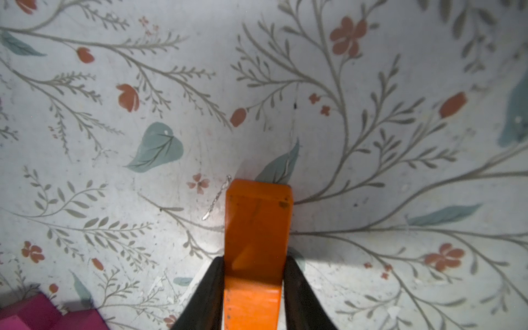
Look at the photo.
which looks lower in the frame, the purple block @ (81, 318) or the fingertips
the purple block @ (81, 318)
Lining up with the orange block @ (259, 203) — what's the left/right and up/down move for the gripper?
0.1 cm right and 3.9 cm up
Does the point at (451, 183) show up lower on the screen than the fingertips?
no
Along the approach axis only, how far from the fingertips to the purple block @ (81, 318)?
roughly 0.7 cm
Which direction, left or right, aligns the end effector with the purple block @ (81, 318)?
left
